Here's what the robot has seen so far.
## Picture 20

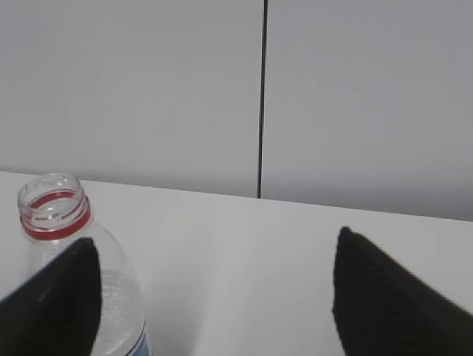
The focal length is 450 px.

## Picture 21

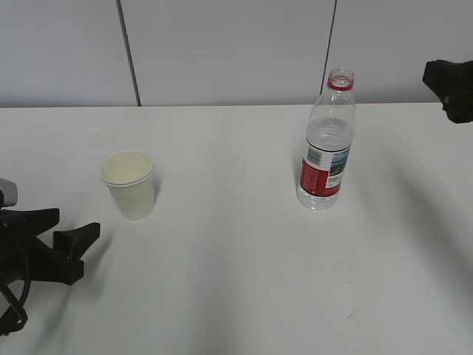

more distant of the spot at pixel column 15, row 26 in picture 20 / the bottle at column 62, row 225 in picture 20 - The spot at pixel column 15, row 26 in picture 20.
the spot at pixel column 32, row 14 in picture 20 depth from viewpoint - 47.3 centimetres.
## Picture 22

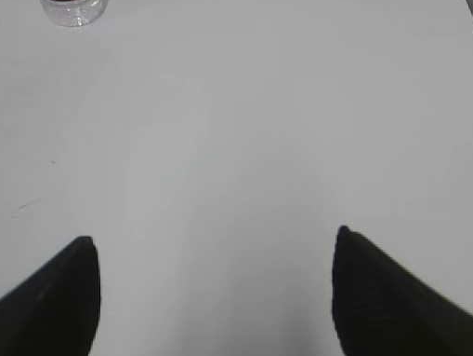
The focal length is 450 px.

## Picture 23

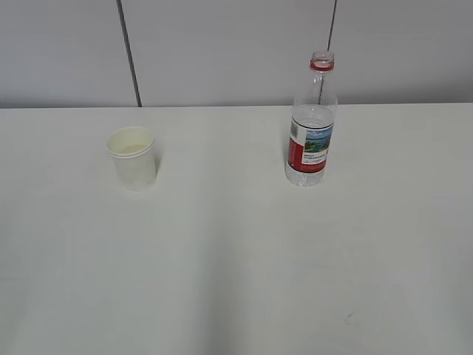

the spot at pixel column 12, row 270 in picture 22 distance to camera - 33.6 centimetres.
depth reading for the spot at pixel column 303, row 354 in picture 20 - 39.4 centimetres.
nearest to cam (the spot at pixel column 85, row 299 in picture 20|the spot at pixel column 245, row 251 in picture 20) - The spot at pixel column 85, row 299 in picture 20.
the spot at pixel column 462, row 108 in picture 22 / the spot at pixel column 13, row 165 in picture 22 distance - 42.5 centimetres.
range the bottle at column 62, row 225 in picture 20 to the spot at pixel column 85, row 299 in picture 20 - 11.3 centimetres.
